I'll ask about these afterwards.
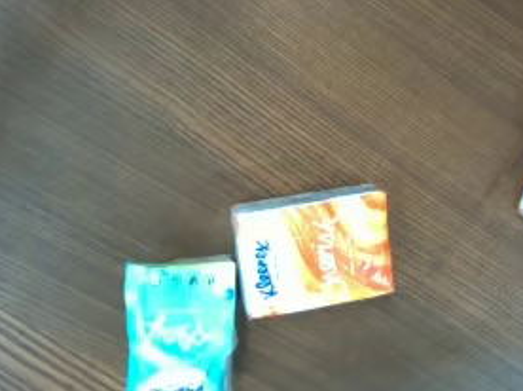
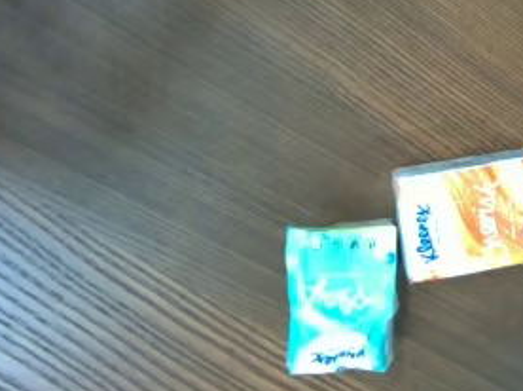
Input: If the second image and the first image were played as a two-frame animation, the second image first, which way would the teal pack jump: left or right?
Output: Left.
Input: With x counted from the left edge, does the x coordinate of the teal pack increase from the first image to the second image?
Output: Yes.
